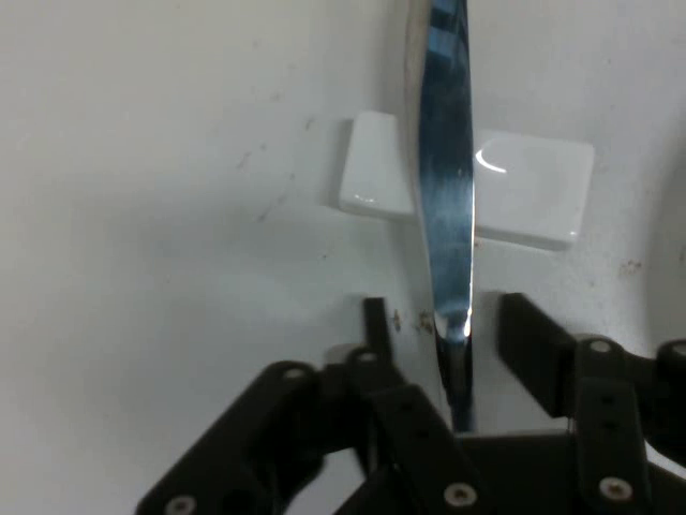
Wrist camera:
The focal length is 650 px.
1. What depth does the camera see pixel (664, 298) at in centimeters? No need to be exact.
20
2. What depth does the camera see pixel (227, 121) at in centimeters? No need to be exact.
22
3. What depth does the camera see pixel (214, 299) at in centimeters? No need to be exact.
22
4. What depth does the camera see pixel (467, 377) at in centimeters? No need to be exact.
20
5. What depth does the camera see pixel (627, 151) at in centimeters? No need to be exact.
21
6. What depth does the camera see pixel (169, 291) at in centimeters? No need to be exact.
22
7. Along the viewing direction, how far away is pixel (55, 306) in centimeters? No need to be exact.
23
